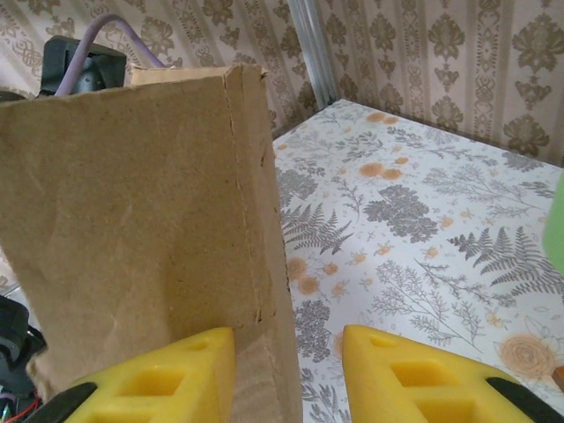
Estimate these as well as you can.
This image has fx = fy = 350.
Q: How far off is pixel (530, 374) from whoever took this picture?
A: The camera is 320 mm from pixel (530, 374).
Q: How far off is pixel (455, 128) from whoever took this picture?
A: The camera is 628 mm from pixel (455, 128).
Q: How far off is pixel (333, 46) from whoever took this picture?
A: The camera is 796 mm from pixel (333, 46).
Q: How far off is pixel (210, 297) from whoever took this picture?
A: The camera is 92 mm from pixel (210, 297).
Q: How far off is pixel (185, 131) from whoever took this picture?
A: The camera is 75 mm from pixel (185, 131).
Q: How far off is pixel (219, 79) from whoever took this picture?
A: The camera is 71 mm from pixel (219, 79).
